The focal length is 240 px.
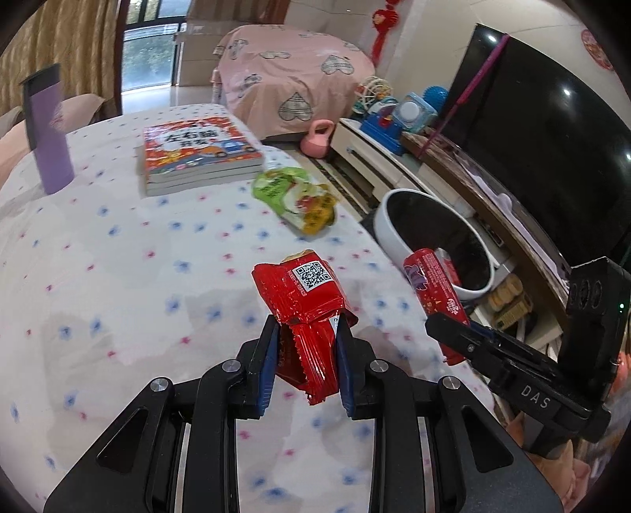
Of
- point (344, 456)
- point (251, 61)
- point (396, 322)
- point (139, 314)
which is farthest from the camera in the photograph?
point (251, 61)

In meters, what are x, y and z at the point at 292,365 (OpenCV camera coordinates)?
(-0.005, 0.049, 0.106)

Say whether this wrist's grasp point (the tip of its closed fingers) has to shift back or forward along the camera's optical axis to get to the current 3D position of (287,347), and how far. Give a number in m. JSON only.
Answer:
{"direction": "back", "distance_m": 0.022}

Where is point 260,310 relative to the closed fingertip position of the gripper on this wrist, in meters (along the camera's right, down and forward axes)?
(-0.036, 0.008, 0.069)

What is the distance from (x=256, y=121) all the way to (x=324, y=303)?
1.344 metres

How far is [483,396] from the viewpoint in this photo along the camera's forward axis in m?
0.182

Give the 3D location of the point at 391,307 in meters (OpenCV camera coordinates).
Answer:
(0.090, 0.050, 0.234)

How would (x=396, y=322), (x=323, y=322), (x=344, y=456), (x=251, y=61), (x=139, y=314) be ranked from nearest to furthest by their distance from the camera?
(x=323, y=322) → (x=344, y=456) → (x=139, y=314) → (x=396, y=322) → (x=251, y=61)

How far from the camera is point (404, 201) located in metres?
0.364

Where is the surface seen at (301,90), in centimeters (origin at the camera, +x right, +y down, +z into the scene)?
(-1.4, -94.6, 113.4)

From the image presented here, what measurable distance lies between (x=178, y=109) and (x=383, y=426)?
0.637m

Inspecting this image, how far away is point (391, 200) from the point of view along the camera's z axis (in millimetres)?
337

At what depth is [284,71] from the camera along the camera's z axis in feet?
3.723

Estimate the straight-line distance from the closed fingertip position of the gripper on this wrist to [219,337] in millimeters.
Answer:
82

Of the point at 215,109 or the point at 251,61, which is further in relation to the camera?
the point at 251,61

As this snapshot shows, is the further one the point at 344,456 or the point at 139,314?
the point at 139,314

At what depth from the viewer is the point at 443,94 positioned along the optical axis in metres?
0.861

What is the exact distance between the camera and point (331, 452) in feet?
0.436

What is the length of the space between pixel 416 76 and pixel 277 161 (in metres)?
1.412

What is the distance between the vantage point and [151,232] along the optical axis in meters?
0.216

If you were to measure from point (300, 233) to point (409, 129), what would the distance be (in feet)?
3.763

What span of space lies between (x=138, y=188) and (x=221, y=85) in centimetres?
219.8

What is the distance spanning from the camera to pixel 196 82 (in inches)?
94.59

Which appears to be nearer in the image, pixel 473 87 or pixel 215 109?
pixel 215 109

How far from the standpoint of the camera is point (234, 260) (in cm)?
22.4

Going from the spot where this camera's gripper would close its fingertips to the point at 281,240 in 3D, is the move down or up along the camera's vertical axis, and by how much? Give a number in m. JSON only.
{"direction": "up", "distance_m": 0.054}

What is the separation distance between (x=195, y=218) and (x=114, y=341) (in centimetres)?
15.5
